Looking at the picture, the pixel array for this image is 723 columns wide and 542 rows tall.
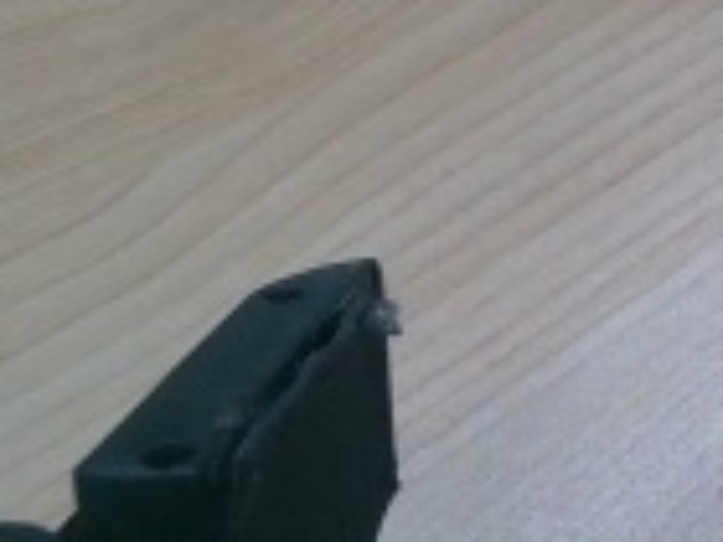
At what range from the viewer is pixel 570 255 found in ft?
0.55

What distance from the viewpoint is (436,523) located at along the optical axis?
14.6cm

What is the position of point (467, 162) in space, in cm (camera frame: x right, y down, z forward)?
(1.8, -1.8, 18.7)

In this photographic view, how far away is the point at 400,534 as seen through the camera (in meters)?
0.15

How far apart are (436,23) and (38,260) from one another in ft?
0.26

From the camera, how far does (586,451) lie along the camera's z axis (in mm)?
148

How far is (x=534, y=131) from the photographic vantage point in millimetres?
188

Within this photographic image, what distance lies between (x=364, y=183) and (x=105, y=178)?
0.144ft

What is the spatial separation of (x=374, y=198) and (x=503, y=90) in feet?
0.10

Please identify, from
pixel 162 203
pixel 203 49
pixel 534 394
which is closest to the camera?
pixel 534 394

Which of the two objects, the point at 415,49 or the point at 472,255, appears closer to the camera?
the point at 472,255

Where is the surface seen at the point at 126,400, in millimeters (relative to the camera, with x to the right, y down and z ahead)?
(-31, 18, 171)

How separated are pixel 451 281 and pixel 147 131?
0.07 meters

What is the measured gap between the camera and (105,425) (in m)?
0.17

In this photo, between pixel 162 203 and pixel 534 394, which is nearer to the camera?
pixel 534 394

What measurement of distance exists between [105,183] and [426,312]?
6.4 centimetres

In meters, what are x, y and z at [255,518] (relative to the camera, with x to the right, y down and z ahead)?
(-0.006, 0.016, 0.075)

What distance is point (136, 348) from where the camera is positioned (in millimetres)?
177

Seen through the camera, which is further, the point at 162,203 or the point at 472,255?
the point at 162,203

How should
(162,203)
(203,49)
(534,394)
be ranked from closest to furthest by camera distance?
(534,394) → (162,203) → (203,49)

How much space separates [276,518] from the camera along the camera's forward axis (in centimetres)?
7.8

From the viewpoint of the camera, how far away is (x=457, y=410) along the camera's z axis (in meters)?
0.16

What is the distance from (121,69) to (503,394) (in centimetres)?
10.4
